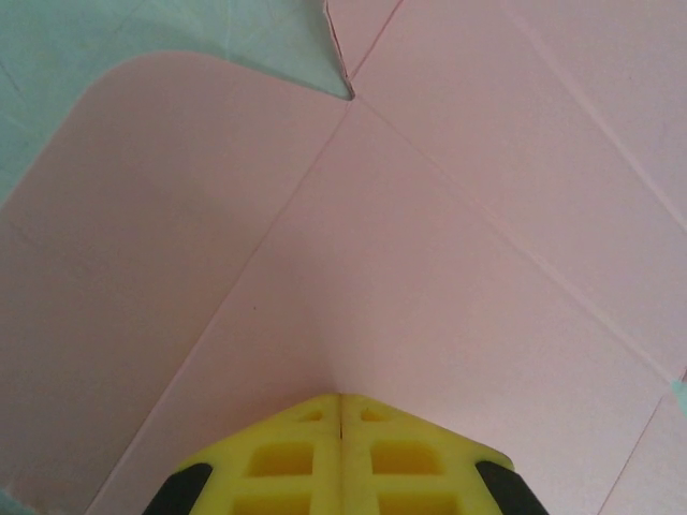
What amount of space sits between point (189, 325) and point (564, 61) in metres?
0.111

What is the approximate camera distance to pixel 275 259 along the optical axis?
8.7 centimetres

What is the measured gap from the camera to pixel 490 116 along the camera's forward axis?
0.333ft

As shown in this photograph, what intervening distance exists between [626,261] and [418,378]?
77 millimetres

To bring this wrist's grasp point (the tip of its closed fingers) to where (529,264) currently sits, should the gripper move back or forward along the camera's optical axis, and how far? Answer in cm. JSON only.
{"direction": "forward", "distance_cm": 2.0}

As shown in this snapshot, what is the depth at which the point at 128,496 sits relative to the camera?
83 mm

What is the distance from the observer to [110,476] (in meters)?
0.081

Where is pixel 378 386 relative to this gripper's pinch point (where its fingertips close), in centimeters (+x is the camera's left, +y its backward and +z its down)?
(-0.9, -0.8, -0.5)

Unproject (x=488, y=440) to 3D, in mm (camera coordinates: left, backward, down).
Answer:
(-42, -116, 50)

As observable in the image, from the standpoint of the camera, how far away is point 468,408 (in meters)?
0.111

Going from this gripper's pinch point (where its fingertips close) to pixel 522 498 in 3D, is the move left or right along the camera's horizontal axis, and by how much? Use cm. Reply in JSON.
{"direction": "right", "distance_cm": 2.3}

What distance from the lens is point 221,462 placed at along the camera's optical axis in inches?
2.48

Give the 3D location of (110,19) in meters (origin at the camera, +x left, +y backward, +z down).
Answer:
(0.039, -0.071, -0.041)

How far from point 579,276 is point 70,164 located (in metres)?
0.127

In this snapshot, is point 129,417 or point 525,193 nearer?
point 129,417

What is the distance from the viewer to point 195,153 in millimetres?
79

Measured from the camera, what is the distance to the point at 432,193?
99 millimetres

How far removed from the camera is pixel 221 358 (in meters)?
0.086

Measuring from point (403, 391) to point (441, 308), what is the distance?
22 mm

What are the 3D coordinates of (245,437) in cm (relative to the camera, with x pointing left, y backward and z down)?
(1.5, -7.1, 3.0)

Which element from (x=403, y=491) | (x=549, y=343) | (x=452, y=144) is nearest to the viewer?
(x=403, y=491)

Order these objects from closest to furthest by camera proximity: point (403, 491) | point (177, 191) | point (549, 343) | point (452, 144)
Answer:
point (403, 491), point (177, 191), point (452, 144), point (549, 343)

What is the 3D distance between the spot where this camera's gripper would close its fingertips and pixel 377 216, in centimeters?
4.5

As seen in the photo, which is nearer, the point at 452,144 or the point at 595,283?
the point at 452,144

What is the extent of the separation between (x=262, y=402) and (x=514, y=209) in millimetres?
78

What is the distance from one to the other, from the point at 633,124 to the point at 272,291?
11.3 centimetres

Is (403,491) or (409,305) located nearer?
(403,491)
